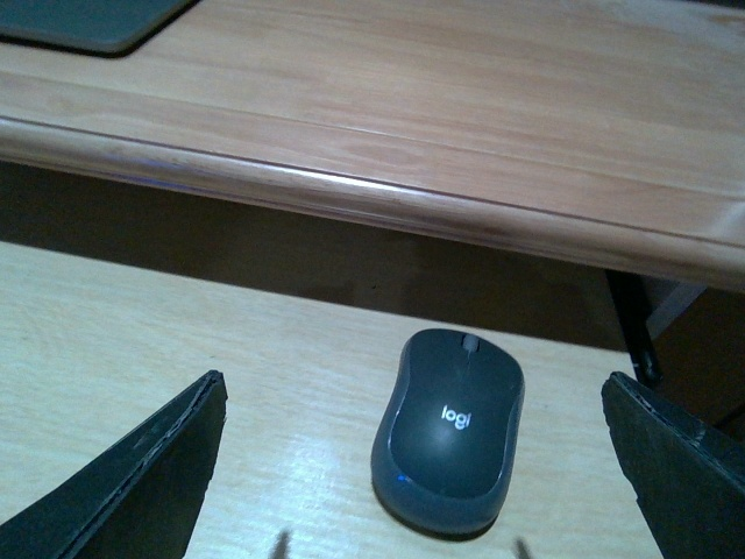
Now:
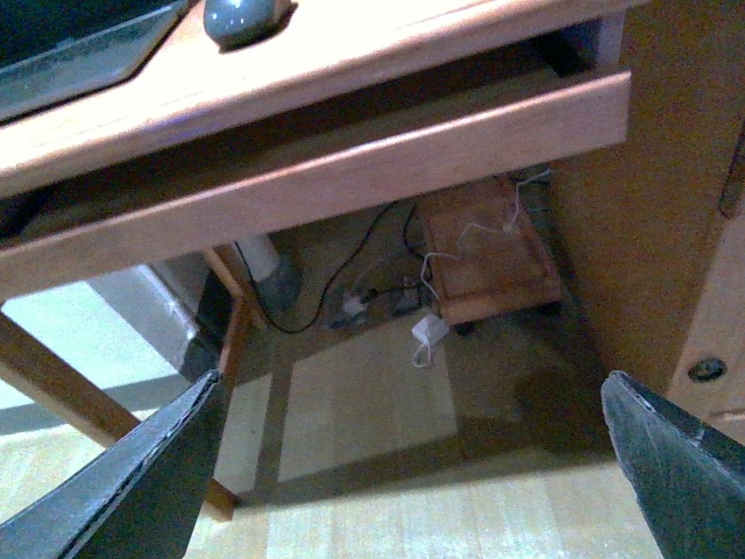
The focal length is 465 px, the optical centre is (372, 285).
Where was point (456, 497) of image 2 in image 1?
out of view
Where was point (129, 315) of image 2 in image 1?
hidden
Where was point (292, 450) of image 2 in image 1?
hidden
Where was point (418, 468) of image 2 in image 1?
hidden
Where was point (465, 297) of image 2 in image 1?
hidden
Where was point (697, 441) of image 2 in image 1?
on the gripper
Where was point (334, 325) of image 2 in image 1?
hidden
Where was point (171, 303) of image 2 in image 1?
hidden
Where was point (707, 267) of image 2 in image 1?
hidden
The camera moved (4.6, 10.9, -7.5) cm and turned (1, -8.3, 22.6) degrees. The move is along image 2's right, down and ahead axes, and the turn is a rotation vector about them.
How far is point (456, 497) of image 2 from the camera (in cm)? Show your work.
Match in image 1: out of view, so can't triangulate
Depth ~ 87.0 cm
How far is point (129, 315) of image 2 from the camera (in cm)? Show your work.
Match in image 1: hidden, so can't triangulate
Depth ~ 96.9 cm
